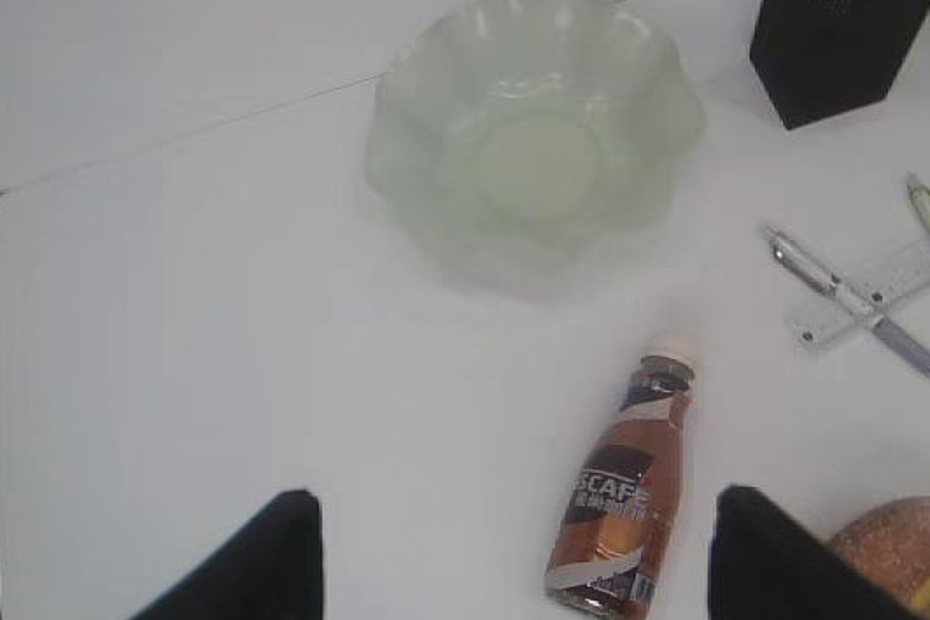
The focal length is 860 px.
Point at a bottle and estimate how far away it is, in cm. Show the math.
Position in the image: (601, 571)
Edges: (590, 612), (679, 339)
Size in the image = √((679 − 590)² + (612 − 339)²) = 287 px
Actual size ≈ 16.2 cm
Depth = focal length × actual size / size in the image = 860 × 16.2 / 287 = 48.5 cm
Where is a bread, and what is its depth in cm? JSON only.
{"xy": [913, 545], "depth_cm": 42.7}
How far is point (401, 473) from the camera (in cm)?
53.3
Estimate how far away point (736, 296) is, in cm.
55.2
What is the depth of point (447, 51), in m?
0.592
